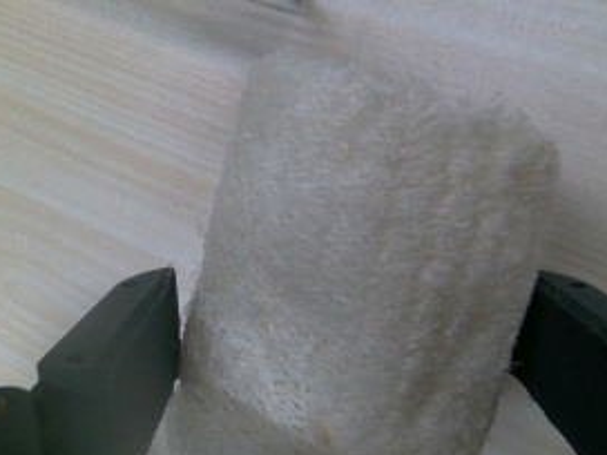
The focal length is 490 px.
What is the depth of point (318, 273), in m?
0.069
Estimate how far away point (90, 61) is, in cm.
14.2
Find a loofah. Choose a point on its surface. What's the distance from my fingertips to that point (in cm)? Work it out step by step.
Where the fingertips would meet: pixel (341, 295), depth ≈ 11.2 cm
Loofah: pixel (378, 226), depth ≈ 6.6 cm
Forward = object depth - fingertip depth = 6.6 - 11.2 = -4.6 cm
Right of the fingertips ≈ 0.1 cm
Down from the fingertips ≈ -1.2 cm
Distance = √(forward² + right² + down²) = √((-4.6)² + 0.1² + (-1.2)²) = 4.8 cm
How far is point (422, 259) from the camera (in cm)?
6.7
